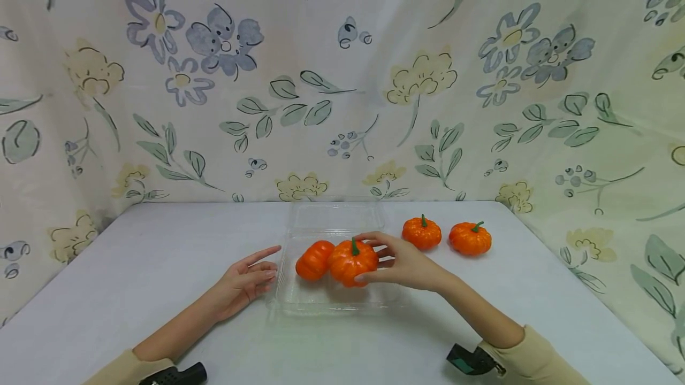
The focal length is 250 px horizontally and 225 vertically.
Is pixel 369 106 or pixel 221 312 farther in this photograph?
pixel 369 106

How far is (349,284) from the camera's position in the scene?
0.386 meters

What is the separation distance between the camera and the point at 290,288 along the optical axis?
0.457 m

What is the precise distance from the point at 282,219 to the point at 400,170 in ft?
1.064

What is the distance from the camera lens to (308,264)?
0.431 meters

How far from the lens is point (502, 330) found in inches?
11.96

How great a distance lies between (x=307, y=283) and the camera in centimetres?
46.3

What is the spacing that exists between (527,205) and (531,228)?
2.53 inches

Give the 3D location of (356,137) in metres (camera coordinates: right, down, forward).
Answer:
(0.030, -0.138, 0.562)

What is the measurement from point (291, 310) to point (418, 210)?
1.379 feet

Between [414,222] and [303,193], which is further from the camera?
[303,193]

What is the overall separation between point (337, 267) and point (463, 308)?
180mm

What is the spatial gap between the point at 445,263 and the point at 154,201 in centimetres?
72.6

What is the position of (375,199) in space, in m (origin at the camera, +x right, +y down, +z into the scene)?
(0.087, 0.022, 0.684)

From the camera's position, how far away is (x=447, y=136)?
1.898 ft

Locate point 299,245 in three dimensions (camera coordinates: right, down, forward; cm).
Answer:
(-9.5, 12.8, 55.0)

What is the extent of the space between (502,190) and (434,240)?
0.336 meters

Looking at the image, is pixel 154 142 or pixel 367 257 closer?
pixel 367 257

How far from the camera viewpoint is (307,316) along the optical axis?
41.5 centimetres

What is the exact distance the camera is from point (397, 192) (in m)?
0.675

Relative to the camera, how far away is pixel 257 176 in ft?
2.040

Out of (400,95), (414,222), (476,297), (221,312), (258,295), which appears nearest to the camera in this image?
(476,297)

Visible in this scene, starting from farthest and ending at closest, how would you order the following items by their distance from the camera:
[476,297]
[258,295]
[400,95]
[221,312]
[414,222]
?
1. [414,222]
2. [400,95]
3. [258,295]
4. [221,312]
5. [476,297]
